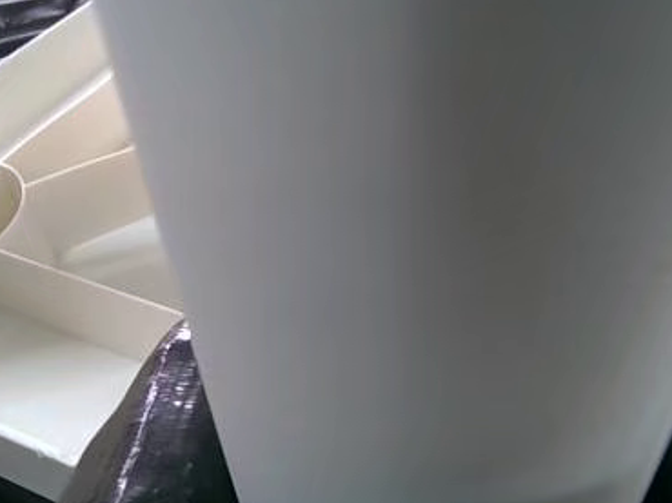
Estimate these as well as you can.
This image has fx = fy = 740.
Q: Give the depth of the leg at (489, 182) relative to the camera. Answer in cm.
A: around 4.5 cm
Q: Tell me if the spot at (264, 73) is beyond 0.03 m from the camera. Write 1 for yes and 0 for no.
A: 1
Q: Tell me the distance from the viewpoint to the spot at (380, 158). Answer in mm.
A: around 44 mm
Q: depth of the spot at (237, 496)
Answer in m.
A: around 0.064 m
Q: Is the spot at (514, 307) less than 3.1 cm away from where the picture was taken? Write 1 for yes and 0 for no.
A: 0
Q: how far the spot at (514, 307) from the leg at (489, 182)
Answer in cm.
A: around 1.0 cm
